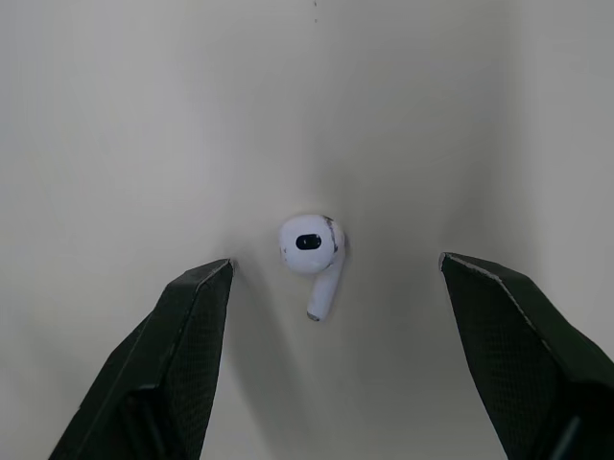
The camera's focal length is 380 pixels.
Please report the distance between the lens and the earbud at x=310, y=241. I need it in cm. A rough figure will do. approx. 10cm
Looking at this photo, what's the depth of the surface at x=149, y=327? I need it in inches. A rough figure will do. approx. 3in
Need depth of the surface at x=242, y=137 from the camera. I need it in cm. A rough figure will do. approx. 10cm
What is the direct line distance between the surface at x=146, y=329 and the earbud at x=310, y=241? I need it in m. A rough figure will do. approx. 0.05m
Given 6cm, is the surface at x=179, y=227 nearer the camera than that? no
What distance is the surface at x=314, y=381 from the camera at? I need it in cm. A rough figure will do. approx. 12cm
